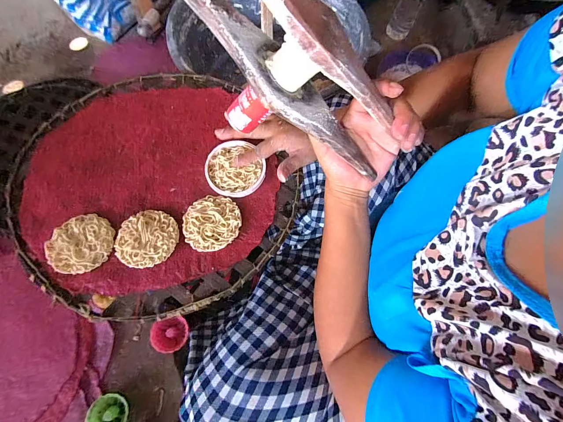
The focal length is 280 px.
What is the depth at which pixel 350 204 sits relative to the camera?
316 millimetres

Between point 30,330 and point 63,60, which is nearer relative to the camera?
point 30,330

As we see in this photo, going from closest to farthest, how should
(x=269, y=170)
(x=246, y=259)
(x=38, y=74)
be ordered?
(x=246, y=259) < (x=269, y=170) < (x=38, y=74)

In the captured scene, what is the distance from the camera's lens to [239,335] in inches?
14.05

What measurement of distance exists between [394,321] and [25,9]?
1.048 meters

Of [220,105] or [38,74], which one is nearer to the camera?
[220,105]

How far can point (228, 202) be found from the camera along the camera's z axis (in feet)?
1.260

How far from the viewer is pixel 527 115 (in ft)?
0.683

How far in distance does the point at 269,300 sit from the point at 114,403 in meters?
0.333

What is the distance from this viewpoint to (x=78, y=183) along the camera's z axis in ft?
1.249

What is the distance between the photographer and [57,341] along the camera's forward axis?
48.5 cm

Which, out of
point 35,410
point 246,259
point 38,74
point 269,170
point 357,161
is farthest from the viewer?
point 38,74

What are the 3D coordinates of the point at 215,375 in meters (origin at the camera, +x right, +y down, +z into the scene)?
(-0.079, 0.198, 0.331)

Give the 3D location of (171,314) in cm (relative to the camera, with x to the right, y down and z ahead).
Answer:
(-13.1, 12.3, 32.7)

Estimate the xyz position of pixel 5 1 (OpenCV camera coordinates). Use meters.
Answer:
(-0.651, -0.495, 0.650)

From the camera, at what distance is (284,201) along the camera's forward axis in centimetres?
39.3

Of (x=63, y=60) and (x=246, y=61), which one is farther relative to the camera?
(x=63, y=60)

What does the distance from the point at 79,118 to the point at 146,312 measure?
0.313 meters

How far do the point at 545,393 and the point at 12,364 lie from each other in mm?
697

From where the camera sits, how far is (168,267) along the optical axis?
351mm

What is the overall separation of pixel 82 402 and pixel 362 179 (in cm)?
57.3

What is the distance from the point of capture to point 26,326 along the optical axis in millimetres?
490

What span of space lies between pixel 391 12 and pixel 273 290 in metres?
0.890
